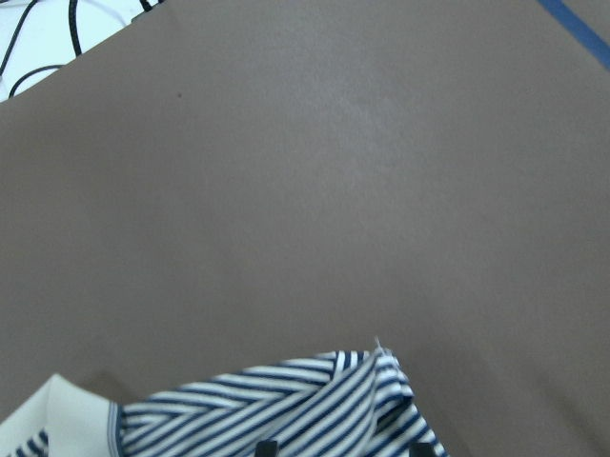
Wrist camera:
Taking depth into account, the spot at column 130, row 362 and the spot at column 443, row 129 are 22 cm apart.
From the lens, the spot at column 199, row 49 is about 30 cm away.
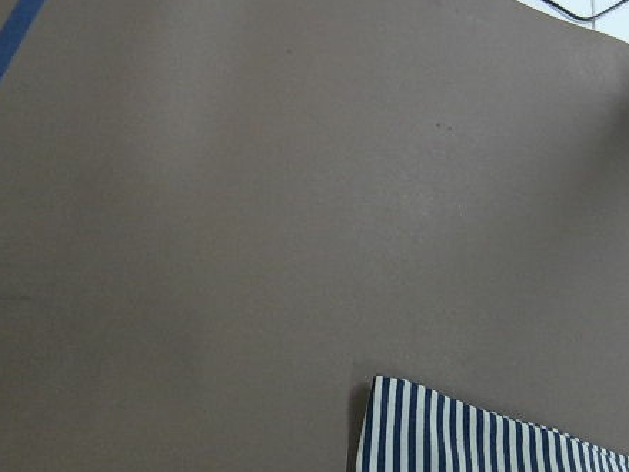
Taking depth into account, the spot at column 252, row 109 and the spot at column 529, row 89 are 18 cm apart.
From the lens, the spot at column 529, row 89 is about 40 cm away.
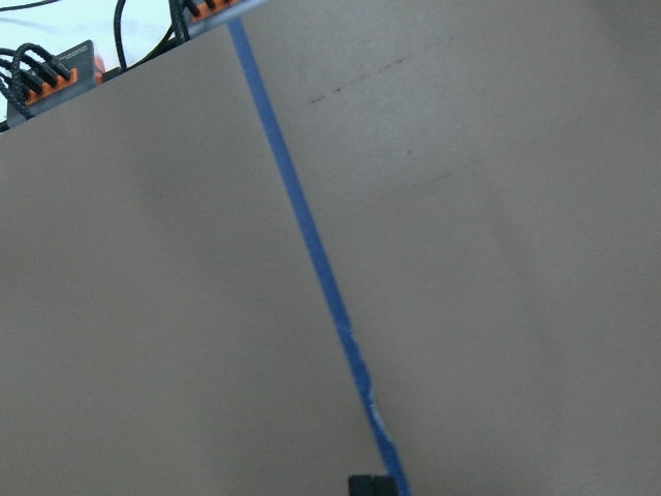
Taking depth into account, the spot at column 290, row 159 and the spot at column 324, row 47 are 8 cm apart.
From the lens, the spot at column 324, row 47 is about 32 cm away.
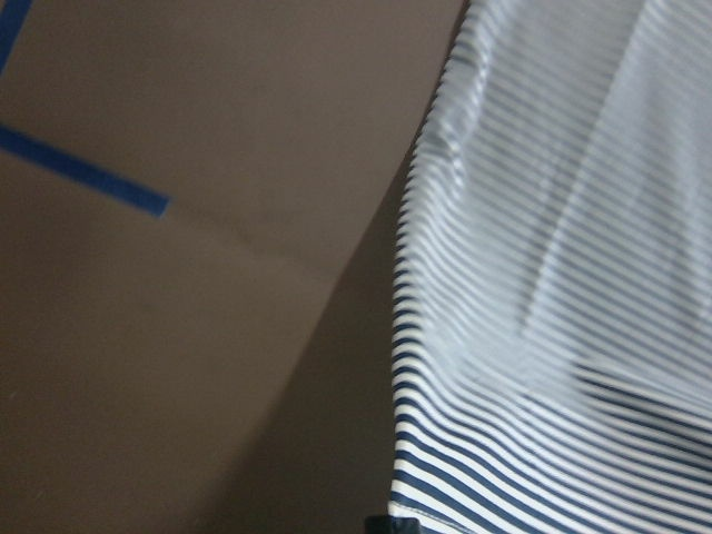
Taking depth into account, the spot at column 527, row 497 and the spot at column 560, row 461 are 3 cm apart.
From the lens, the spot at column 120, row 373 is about 24 cm away.
